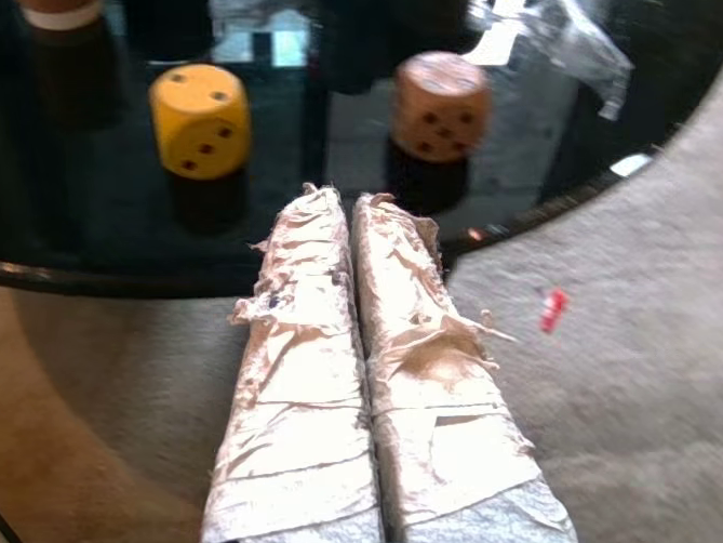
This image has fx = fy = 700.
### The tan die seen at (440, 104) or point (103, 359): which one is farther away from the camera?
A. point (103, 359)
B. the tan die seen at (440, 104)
A

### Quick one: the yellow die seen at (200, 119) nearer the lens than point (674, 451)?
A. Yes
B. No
A

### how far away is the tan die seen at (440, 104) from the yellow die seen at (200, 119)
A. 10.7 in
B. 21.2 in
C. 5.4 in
C

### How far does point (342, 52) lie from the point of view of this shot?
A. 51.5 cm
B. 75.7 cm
A

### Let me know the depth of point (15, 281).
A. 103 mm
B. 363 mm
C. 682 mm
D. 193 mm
B

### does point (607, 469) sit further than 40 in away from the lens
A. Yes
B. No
B

